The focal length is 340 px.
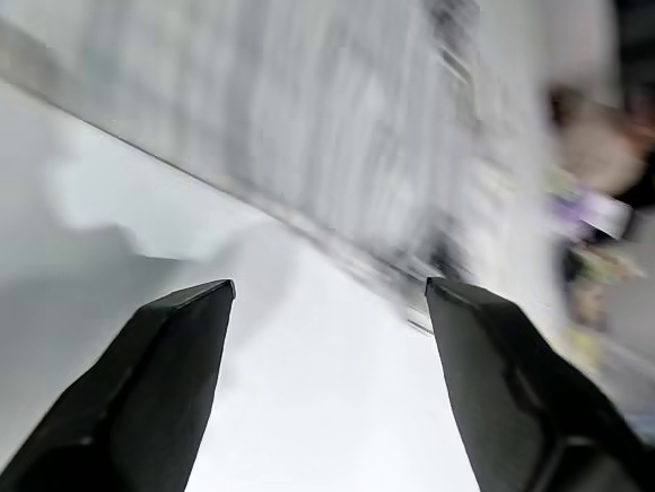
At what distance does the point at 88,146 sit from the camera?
0.10 metres

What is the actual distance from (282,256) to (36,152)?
8.5 cm

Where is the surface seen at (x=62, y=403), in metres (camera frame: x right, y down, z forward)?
(-0.042, 0.025, 0.054)

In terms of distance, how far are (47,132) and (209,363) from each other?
0.250ft

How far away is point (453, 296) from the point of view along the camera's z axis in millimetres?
80

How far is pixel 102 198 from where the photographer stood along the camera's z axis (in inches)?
4.03

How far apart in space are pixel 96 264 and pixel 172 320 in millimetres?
47

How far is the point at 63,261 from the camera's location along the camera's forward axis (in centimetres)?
9.4

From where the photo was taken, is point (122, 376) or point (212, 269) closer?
point (122, 376)

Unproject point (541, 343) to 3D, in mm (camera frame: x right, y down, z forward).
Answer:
(39, 18, 61)

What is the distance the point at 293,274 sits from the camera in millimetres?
151

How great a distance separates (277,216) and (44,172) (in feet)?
0.25

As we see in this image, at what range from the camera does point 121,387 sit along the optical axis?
5.5 cm

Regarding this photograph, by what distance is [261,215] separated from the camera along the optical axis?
0.470 ft

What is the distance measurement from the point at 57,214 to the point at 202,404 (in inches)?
2.54

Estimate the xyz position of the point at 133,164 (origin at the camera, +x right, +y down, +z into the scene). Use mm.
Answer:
(-60, -25, 110)

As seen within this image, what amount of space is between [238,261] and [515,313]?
9.7 centimetres

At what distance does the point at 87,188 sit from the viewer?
0.329ft

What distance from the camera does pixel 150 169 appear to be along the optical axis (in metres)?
0.11
